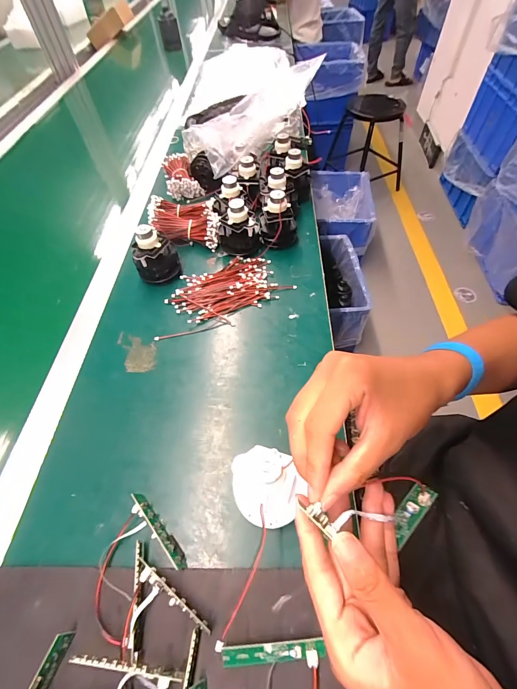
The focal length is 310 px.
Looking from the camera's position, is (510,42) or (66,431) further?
(510,42)

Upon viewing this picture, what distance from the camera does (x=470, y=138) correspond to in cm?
163.5

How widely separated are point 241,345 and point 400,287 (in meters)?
1.379

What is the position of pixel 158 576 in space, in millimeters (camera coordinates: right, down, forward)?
(-87, 201, 270)

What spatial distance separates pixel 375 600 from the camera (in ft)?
0.549

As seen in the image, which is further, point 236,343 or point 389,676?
point 236,343

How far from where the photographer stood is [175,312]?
1.542ft

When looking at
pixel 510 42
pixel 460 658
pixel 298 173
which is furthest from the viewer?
pixel 510 42

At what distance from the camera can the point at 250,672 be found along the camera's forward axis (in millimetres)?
248

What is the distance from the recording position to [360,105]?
1.886 metres

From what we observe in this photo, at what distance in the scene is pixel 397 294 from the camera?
1561 millimetres

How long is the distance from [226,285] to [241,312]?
0.051 m

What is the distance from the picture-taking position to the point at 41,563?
0.295 meters

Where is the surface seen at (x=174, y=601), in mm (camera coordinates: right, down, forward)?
(-69, 213, 258)

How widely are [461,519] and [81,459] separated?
15.02 inches

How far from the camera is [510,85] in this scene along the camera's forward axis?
133.3 cm

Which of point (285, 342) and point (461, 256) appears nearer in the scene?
point (285, 342)

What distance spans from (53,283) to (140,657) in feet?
6.028

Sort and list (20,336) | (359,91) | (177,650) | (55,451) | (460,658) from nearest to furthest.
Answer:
(460,658)
(177,650)
(55,451)
(20,336)
(359,91)

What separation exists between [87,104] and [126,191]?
0.357m

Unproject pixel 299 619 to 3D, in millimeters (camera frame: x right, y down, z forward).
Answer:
(35, 232, 263)

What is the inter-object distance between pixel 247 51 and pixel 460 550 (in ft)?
4.257

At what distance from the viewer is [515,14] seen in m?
1.249
